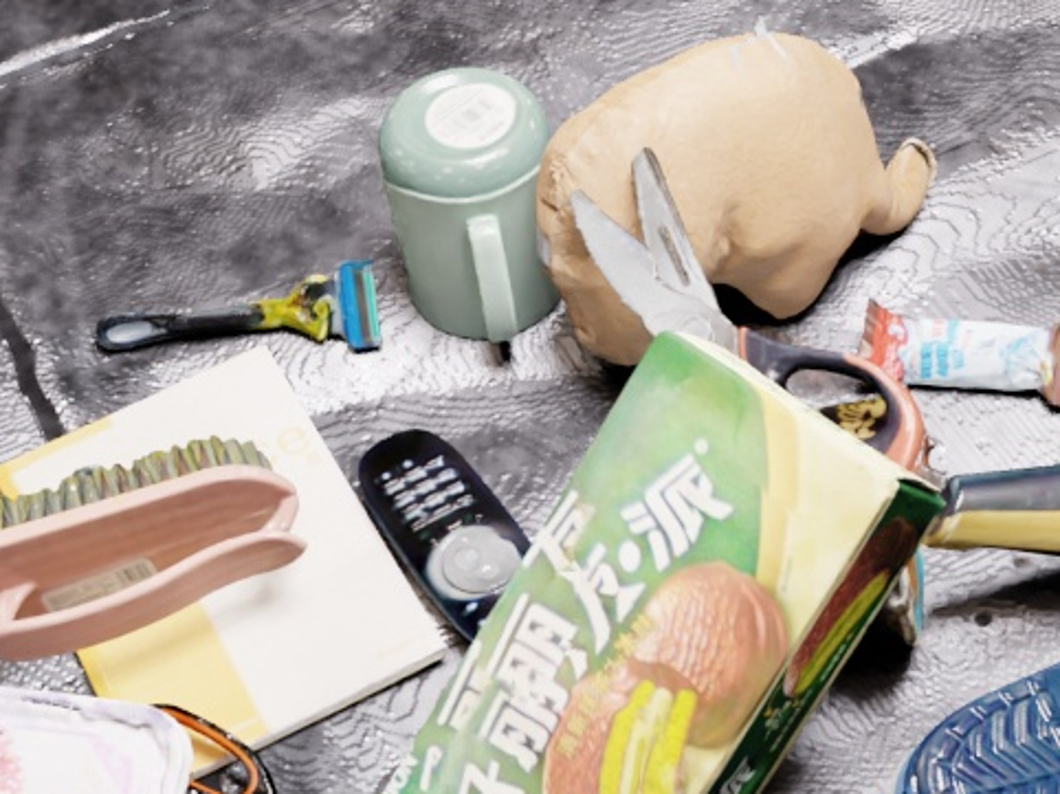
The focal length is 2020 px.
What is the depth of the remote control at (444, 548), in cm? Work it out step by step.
Edge pixels: (376, 442), (499, 597)
True size parallel to the image plane ~ 8.9 cm
Apparent size = sqrt((499 - 376)**2 + (597 - 442)**2) = 198 px
Distance = focal length * true size / apparent size = 2020 * 8.9 / 198 = 90.8 cm
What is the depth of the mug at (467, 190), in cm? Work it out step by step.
Edge pixels: (458, 67), (474, 340)
True size parallel to the image plane ~ 13.0 cm
Apparent size = sqrt((474 - 458)**2 + (340 - 67)**2) = 273 px
Distance = focal length * true size / apparent size = 2020 * 13.0 / 273 = 96.2 cm
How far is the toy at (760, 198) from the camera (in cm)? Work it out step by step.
Edge pixels: (559, 294), (926, 143)
True size parallel to the image plane ~ 18.5 cm
Apparent size = sqrt((926 - 559)**2 + (294 - 143)**2) = 397 px
Distance = focal length * true size / apparent size = 2020 * 18.5 / 397 = 94.1 cm
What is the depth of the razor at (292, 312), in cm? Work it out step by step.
Edge pixels: (99, 321), (380, 321)
True size parallel to the image plane ~ 13.8 cm
Apparent size = 380 - 99 = 281 px
Distance = focal length * true size / apparent size = 2020 * 13.8 / 281 = 99.2 cm
